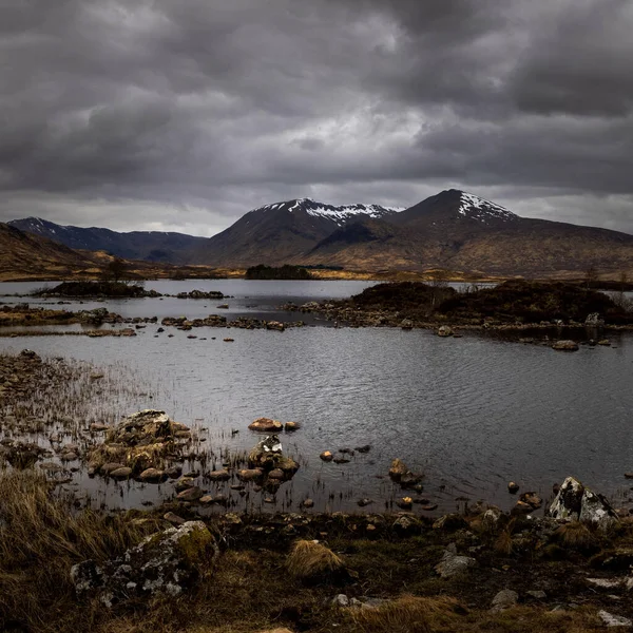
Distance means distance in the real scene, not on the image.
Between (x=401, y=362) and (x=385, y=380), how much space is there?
10005 mm

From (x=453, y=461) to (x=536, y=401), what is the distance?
16652mm

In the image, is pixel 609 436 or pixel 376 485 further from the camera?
pixel 609 436

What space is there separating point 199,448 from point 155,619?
16.6 m

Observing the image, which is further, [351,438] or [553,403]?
[553,403]

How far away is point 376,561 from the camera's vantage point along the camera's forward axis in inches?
578

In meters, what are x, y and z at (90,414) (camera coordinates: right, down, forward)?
(-15.59, 6.72, 33.03)

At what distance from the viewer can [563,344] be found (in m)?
66.1

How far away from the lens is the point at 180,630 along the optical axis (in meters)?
10.4

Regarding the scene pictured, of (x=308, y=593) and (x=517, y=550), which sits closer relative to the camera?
(x=308, y=593)

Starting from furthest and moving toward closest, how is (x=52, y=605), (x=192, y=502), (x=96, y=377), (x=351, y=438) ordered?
1. (x=96, y=377)
2. (x=351, y=438)
3. (x=192, y=502)
4. (x=52, y=605)

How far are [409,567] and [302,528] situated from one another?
178 inches

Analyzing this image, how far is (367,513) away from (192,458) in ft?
34.4

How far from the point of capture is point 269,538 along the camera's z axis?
16547 millimetres

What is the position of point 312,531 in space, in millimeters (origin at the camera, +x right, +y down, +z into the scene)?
(-133, 7753, 17312)

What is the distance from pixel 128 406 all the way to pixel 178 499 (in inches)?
668

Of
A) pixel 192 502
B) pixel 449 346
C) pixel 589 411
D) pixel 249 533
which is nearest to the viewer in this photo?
pixel 249 533

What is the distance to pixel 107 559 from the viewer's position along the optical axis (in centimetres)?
1300

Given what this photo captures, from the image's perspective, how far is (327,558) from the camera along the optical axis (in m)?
13.3

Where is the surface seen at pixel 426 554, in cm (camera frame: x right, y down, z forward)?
(355, 766, 1543)

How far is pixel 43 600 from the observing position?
11.4 metres

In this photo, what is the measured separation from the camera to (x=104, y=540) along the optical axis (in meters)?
13.7

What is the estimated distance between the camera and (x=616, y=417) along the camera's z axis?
34.8 metres
